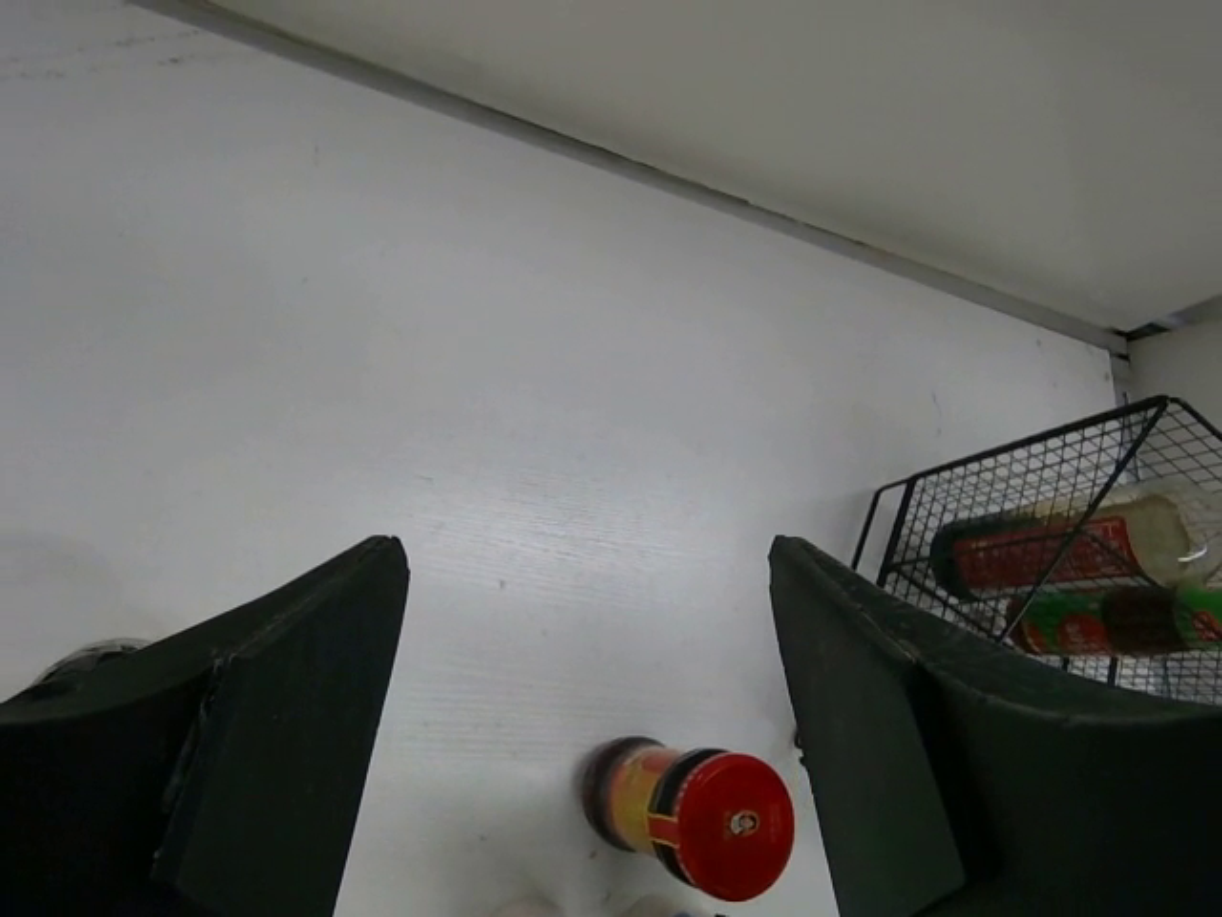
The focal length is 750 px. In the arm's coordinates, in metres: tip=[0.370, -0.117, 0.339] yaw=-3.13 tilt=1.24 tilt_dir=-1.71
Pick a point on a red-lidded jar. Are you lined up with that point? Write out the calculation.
Red-lidded jar: at (707, 810)
Spot straight below the gripper: (381, 657)
Gap right in the picture ~ 0.138 m
Gap up in the picture ~ -0.075 m
Picture right, in the arm's axes = (cos(yaw), sin(yaw)) = (cos(-3.13), sin(-3.13)) = (-1.000, -0.012)
Picture up, in the arm's axes = (-sin(yaw), cos(yaw)) = (0.012, -1.000)
Move = gap right * picture right + gap up * picture up = 0.138 * (-1.000, -0.012) + (-0.075) * (0.012, -1.000) = (-0.139, 0.073) m
New position = tip + move = (0.370, -0.117) + (-0.139, 0.073) = (0.231, -0.044) m
Length of the move = sqrt((-0.139)**2 + 0.073**2) = 0.157 m
Lined up (within 0.02 m)? 0.157 >= 0.02, so no
